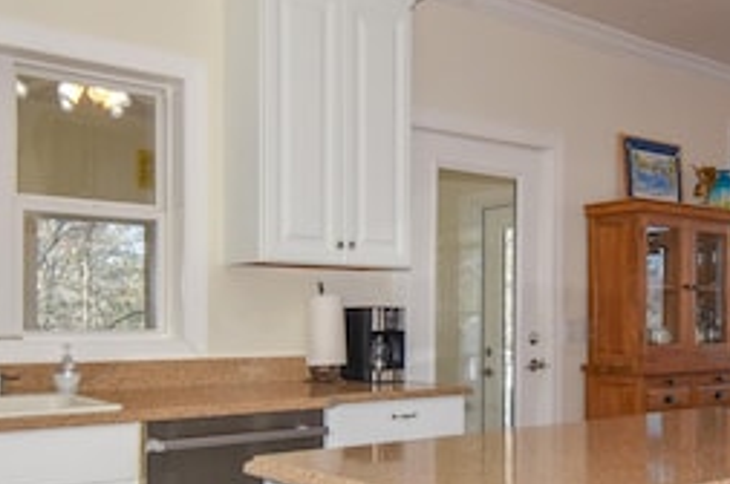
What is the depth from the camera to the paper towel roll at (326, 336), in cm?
347.1
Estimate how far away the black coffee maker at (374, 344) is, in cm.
357.2
